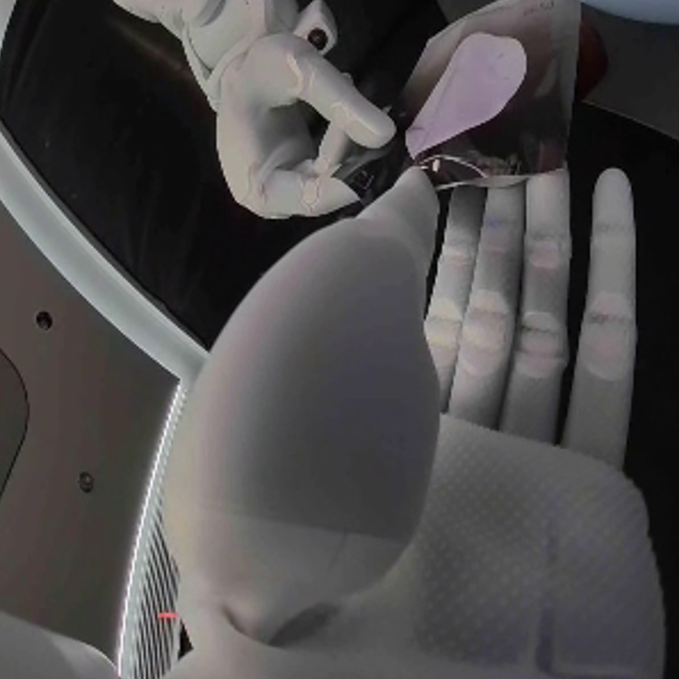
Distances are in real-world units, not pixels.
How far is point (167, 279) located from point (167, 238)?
202mm

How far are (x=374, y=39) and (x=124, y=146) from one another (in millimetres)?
1072

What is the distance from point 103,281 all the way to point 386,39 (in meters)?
1.528

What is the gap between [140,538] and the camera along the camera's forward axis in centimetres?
105.6

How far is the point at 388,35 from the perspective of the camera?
2.603 ft

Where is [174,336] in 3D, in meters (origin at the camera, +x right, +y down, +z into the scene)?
(-0.897, 0.014, 1.574)

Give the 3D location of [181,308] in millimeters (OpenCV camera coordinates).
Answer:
(-859, -105, 1570)

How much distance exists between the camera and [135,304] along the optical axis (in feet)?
4.669

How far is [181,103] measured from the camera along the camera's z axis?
3.156 ft

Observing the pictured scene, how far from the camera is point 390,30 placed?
2.564 ft

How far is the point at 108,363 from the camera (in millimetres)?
1224

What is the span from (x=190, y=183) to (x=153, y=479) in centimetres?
103.0

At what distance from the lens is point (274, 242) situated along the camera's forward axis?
1392mm

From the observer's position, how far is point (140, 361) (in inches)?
53.84

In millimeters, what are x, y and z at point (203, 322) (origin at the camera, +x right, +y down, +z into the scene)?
(-747, -55, 1633)

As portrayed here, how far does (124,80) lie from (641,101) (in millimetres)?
1481

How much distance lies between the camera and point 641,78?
0.526 ft
